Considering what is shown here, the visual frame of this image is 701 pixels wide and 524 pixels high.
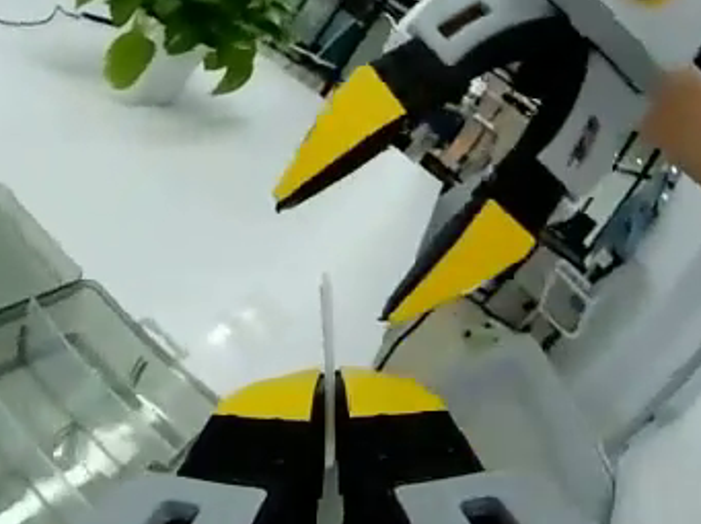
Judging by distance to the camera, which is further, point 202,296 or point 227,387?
point 202,296

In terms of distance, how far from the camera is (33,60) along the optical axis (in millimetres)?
461

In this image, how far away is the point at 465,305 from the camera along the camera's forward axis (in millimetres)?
3028

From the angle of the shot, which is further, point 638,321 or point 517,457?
point 638,321

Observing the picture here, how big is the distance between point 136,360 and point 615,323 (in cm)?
259.0

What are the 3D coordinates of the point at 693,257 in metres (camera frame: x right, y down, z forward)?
(1.851, 0.086, 1.808)

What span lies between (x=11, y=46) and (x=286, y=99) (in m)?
0.93

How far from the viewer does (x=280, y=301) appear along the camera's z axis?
1.446ft

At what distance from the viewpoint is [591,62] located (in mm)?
134

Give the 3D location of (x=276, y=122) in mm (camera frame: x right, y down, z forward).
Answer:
(-179, -335, 997)

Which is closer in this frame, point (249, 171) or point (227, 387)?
point (227, 387)

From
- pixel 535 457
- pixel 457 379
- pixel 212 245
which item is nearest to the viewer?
pixel 535 457

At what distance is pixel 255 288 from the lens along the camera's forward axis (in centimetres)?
42.8

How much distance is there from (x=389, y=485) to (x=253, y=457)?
0.03m

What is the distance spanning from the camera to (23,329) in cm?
19.5

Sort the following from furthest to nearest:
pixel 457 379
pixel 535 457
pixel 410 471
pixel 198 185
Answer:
pixel 198 185
pixel 457 379
pixel 535 457
pixel 410 471

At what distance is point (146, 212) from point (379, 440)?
397 mm

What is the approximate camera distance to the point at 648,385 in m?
1.68

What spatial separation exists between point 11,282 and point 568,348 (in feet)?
9.23

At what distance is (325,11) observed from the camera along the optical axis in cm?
484.1

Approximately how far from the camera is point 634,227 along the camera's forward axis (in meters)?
2.37

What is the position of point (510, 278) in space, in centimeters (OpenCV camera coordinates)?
(117.5, 15.3, 304.9)

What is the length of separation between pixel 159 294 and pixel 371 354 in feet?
0.75
